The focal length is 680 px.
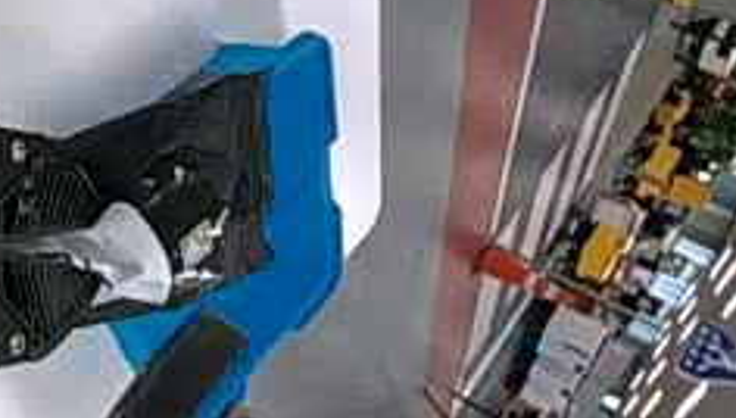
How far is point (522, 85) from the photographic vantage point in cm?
410.7

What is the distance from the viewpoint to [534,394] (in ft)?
25.960

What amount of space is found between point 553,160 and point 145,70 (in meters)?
5.552

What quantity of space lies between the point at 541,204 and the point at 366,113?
560.3cm

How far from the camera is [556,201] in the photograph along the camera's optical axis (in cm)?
667.5

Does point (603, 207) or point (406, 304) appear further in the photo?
point (603, 207)

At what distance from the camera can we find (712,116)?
32.336 ft

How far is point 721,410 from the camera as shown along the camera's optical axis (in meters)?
6.097

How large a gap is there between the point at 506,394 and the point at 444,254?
4.460m

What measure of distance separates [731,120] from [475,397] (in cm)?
564.8

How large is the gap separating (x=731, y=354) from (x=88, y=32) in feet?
15.339

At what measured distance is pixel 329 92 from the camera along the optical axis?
520mm

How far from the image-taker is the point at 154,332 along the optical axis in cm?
52.4

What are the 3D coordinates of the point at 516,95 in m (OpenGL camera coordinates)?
(0.857, 0.664, -4.093)

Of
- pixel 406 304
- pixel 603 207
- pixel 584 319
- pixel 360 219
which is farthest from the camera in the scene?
pixel 603 207

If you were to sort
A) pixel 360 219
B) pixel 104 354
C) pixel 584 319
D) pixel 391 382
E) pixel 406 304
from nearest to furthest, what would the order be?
pixel 104 354 → pixel 360 219 → pixel 406 304 → pixel 391 382 → pixel 584 319

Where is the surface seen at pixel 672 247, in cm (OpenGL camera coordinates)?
(402.6, -53.6, -931.8)

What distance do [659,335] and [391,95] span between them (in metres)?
6.735

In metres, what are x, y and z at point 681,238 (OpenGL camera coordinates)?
(4.169, -0.413, -9.375)

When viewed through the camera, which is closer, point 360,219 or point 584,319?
point 360,219

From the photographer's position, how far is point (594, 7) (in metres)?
4.639

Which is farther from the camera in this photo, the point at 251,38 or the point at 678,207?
the point at 678,207

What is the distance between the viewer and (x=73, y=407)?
1.695 feet
